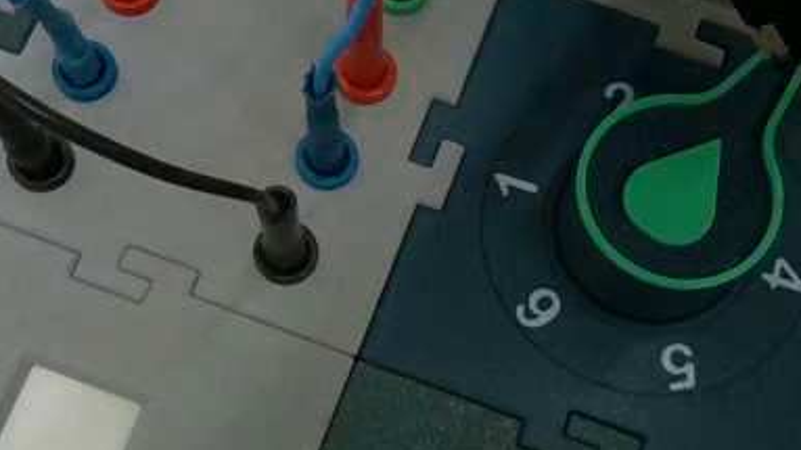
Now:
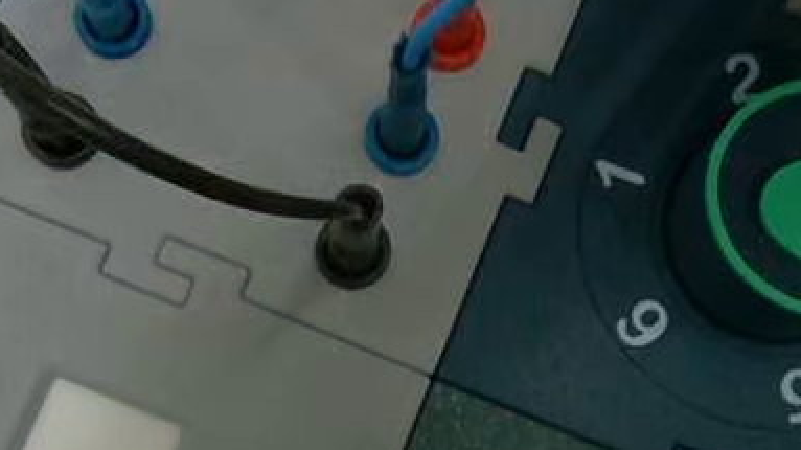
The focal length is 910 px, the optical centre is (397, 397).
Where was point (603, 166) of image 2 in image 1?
[501, 177]
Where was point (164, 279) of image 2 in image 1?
[125, 281]
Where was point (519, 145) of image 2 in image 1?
[428, 162]
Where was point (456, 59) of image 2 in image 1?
[371, 93]
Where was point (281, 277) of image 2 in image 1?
[226, 276]
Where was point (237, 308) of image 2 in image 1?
[187, 303]
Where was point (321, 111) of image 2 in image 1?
[258, 140]
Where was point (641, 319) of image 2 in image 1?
[536, 304]
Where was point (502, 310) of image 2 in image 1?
[416, 300]
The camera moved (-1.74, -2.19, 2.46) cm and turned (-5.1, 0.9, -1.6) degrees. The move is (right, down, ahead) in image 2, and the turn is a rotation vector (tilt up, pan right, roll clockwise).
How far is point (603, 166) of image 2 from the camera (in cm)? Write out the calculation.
Same point in image 1: (501, 177)
Lens distortion: small
Corrected for the turn = (501, 177) rotated by (5.1, -0.9, 1.6) degrees = (496, 93)
Shift in x = 496 − 603 = -107 px
Pixels from centre = 496 − 397 = 99 px
Depth = (focal length × move right − pixels from centre × move ahead) / shift = (910 × (-1.74) − 99 × 2.46) / (-107) = (-1583.4 − 243.54) / (-107) = -1826.94 / (-107) = 17.1 cm
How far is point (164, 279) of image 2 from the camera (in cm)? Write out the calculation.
Same point in image 1: (125, 281)
Lens distortion: small
Corrected for the turn = (125, 281) rotated by (5.1, -0.9, 1.6) degrees = (109, 189)
Shift in y = 189 − 279 = -90 px
Pixels from centre = 189 − 397 = -208 px
Depth = (focal length × move down − pixels from centre × move ahead) / shift = (910 × (-2.19) − (-208) × 2.46) / (-90) = (-1992.9 − (-511.68)) / (-90) = -1481.22 / (-90) = 16.5 cm
